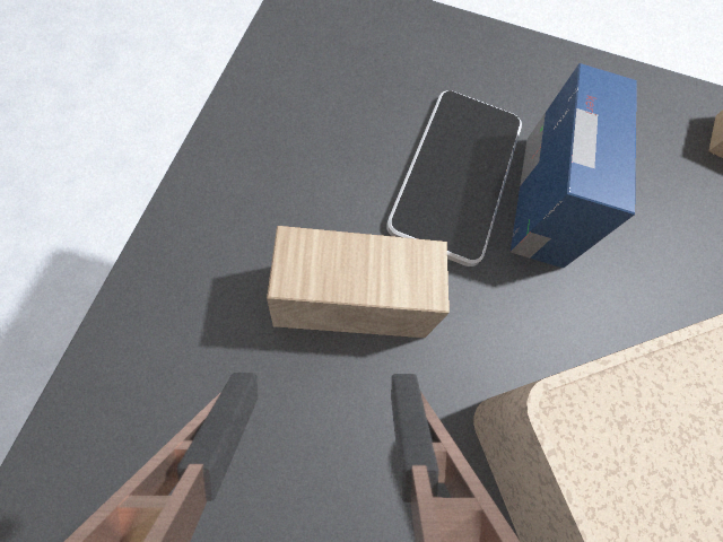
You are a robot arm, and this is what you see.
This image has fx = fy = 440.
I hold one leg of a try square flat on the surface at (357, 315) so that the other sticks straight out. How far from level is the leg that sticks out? ~0 deg
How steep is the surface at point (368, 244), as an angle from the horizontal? ~0 deg
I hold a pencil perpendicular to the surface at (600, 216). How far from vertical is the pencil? ~90 deg
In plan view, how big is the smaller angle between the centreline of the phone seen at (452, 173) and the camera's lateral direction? ~69 deg
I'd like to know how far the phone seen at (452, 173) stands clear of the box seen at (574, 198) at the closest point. ~0.8 cm
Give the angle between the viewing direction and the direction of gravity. ~24 deg
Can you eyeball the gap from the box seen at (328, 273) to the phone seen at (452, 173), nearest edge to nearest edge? ~1.9 cm
